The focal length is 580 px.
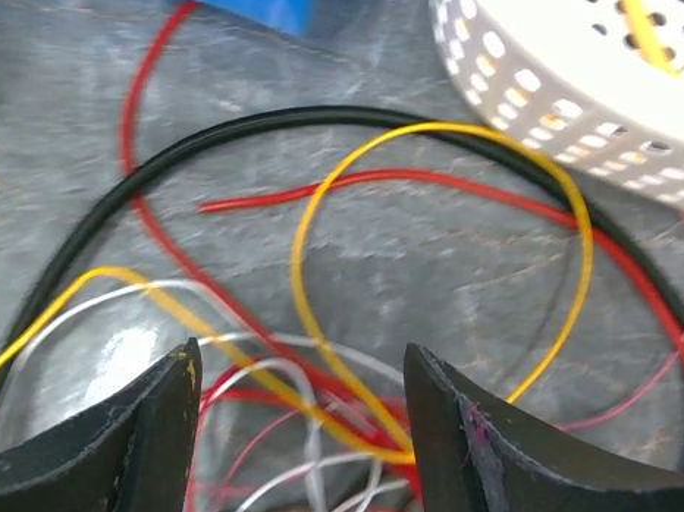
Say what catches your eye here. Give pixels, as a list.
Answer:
- black cable (284, 118)

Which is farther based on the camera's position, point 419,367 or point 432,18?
point 432,18

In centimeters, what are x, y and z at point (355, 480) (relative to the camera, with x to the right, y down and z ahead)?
(0.4, 6.8, 17.1)

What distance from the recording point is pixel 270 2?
157 millimetres

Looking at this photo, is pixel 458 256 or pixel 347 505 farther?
pixel 458 256

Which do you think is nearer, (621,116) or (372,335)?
(621,116)

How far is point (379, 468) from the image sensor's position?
0.171 meters

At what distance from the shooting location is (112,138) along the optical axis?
18.5 cm

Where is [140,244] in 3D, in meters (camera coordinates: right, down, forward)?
(-0.065, -0.004, 0.181)

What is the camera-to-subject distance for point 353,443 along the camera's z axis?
0.559 feet

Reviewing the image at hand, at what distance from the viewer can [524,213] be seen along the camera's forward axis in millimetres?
194

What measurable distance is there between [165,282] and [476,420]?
0.116 metres

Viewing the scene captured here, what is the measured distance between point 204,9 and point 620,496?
19.2 cm

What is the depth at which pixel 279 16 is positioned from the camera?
16.3 cm

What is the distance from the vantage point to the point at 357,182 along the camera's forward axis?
190 millimetres

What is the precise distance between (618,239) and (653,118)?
3.56 inches

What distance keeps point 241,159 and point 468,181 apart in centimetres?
7.5

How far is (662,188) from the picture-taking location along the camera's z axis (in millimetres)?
169
